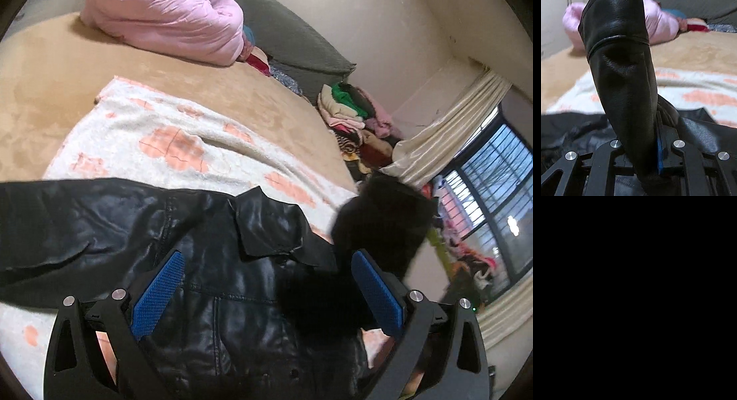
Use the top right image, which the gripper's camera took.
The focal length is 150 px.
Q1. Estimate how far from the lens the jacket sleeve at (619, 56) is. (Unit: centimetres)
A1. 7.2 cm.

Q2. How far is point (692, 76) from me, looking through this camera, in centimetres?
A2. 50.2 cm.

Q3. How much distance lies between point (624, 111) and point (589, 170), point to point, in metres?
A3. 0.040 m.

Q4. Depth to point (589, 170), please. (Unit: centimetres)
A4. 7.1 cm.

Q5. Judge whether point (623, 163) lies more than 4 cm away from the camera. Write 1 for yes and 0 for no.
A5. 1

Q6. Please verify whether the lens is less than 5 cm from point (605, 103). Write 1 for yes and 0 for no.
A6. 0

